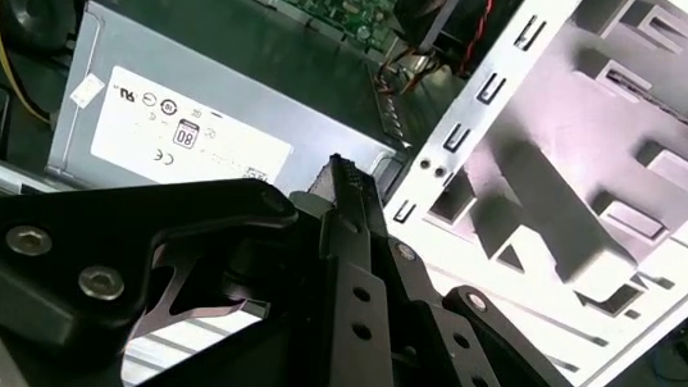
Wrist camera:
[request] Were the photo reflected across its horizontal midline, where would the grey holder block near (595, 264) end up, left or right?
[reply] right
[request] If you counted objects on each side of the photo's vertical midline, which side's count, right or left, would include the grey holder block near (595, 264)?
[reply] right
